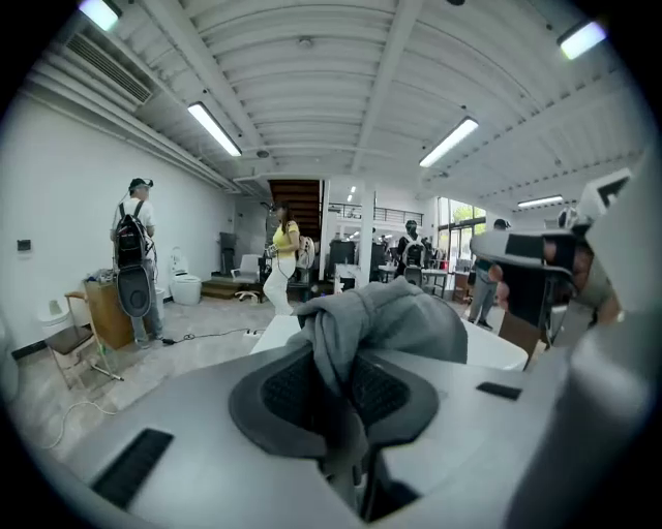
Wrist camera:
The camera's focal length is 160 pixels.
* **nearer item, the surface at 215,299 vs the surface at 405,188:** surface at 215,299
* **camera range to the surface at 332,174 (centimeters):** 308
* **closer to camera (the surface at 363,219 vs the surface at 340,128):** surface at 340,128
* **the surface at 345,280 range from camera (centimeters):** 289
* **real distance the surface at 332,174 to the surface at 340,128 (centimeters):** 114
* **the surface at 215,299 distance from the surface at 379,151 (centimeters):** 407
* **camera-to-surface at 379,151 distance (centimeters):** 221
